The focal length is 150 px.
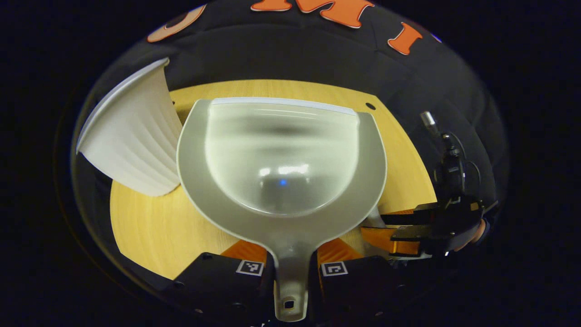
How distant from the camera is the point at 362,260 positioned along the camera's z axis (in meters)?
0.064

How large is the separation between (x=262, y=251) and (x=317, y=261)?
40mm

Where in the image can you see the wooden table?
(150,227)

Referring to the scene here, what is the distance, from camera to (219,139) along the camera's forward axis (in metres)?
0.150

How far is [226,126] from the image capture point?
149 millimetres

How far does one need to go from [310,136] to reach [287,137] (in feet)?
0.089

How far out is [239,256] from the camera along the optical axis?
0.077m

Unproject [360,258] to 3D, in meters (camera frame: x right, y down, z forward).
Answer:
(0.045, 0.067, 0.066)

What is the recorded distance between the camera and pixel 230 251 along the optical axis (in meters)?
0.081

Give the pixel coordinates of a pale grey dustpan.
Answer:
(281, 158)

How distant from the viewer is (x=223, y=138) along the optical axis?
15.1cm

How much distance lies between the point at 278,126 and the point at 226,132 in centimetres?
6.0

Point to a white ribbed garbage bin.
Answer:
(136, 136)

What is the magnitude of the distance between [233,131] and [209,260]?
0.145m

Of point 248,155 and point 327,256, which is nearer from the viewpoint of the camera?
point 327,256

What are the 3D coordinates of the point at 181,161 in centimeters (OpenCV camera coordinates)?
(-9.8, -0.5, 10.5)

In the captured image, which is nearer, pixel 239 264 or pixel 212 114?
pixel 239 264

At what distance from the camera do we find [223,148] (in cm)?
15.1

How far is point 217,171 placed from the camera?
0.144 metres

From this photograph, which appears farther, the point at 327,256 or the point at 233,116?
the point at 233,116
